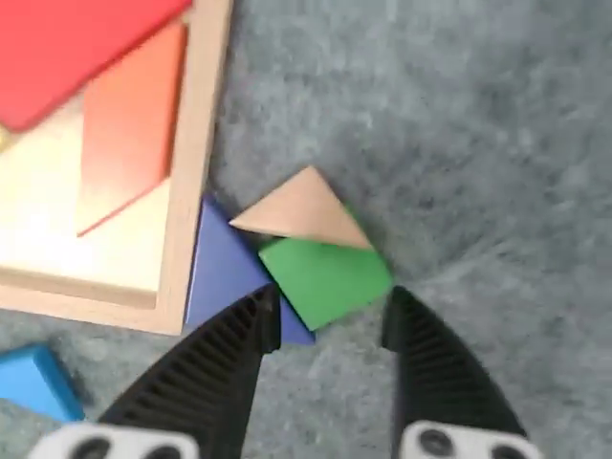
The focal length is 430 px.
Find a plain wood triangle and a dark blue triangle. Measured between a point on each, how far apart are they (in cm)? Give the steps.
Plain wood triangle: at (303, 212), depth ≈ 14.0 cm
Dark blue triangle: at (222, 272), depth ≈ 14.8 cm
Difference across the image ≈ 3.4 cm
Depth difference = 14.8 - 14.0 = 0.8 cm
Straight-line distance = √(difference across the image² + depth difference²) = √(3.4² + 0.8²) = 3.5 cm
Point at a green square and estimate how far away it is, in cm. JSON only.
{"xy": [325, 278], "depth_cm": 14.9}
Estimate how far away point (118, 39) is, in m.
0.123
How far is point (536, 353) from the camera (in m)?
0.166
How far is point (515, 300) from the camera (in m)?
0.159
